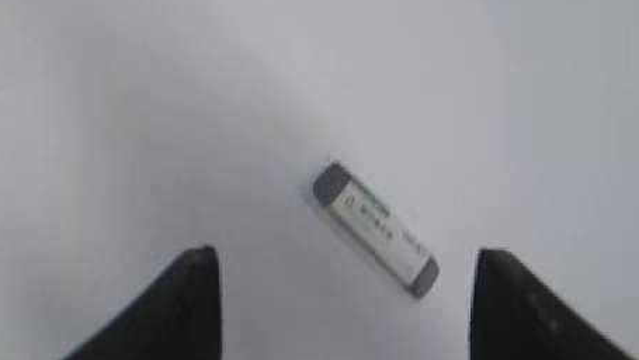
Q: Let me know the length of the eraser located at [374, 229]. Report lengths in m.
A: 0.065
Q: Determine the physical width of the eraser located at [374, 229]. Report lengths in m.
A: 0.018
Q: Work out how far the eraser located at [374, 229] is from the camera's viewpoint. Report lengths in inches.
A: 10.6
